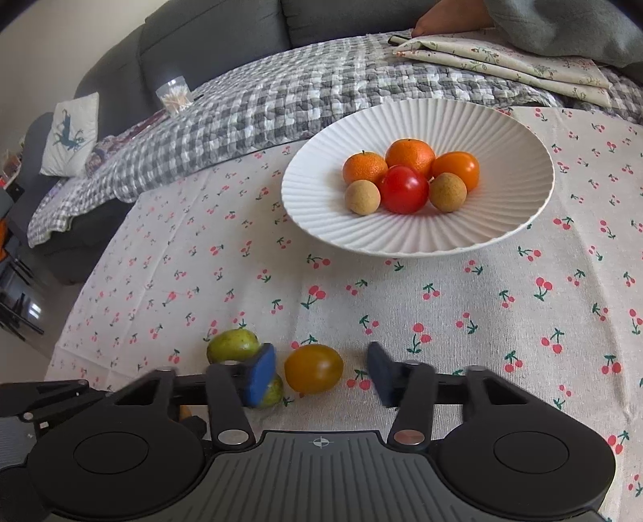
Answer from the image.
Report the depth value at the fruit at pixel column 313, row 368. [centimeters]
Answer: 15.4
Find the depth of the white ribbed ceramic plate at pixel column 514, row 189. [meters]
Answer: 0.171
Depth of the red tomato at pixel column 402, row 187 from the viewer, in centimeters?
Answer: 19.8
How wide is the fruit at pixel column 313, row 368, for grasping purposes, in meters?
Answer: 0.032
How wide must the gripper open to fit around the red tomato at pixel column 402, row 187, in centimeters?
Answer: 3.5
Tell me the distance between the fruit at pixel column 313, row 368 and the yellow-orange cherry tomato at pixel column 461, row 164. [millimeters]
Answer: 173
